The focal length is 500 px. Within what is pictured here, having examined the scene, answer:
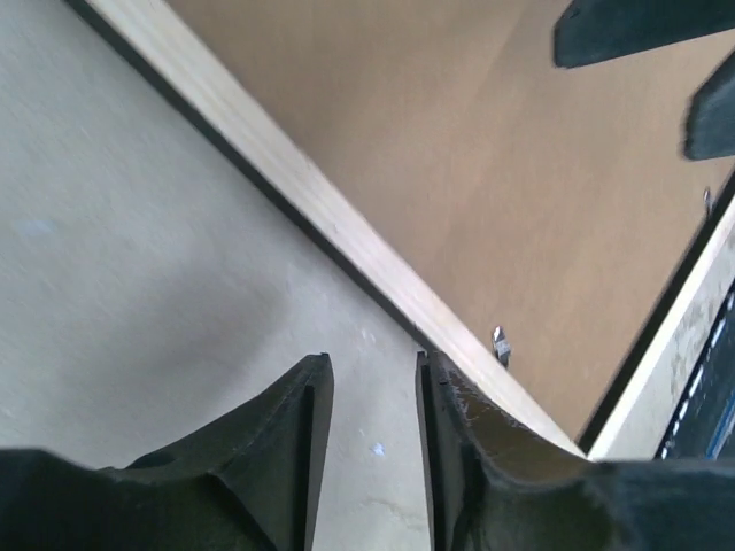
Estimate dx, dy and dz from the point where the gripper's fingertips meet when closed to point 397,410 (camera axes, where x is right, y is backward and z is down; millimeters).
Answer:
(11, -69, 33)

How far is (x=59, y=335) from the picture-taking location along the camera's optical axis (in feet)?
0.499

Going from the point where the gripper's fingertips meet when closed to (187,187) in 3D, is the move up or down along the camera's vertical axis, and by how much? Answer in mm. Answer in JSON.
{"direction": "up", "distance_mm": 55}

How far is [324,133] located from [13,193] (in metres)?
0.094

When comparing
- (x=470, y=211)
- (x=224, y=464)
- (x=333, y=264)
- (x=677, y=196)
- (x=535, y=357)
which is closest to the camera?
(x=224, y=464)

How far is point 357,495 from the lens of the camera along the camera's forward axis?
0.697 feet

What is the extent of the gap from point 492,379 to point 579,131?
0.436 feet

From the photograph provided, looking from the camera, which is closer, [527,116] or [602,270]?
[527,116]

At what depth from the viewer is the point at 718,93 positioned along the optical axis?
0.083 m

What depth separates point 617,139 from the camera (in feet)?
0.850

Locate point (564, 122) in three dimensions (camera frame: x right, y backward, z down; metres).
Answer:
(0.098, -0.239, -0.076)

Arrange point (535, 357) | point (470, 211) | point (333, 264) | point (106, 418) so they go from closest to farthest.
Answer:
1. point (106, 418)
2. point (333, 264)
3. point (470, 211)
4. point (535, 357)

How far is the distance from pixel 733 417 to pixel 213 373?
0.408 m

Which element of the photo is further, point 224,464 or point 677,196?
point 677,196

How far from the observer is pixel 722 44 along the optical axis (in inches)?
11.66

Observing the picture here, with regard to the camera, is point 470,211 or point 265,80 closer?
point 265,80

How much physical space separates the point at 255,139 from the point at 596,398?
235mm

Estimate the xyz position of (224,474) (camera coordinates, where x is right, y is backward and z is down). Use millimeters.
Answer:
(-18, -64, 25)

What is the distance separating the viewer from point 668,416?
337 millimetres

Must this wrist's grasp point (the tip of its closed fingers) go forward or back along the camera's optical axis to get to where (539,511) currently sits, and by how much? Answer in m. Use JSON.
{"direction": "back", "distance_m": 0.105}

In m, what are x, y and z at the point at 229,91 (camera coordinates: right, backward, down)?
(-0.041, -0.151, -0.055)

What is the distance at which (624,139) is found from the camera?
0.262 m

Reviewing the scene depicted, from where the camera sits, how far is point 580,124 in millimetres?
244

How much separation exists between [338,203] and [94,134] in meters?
0.076

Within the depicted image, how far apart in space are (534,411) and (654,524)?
23.7 centimetres

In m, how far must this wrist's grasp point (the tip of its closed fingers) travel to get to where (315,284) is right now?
0.053

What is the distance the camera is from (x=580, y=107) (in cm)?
24.3
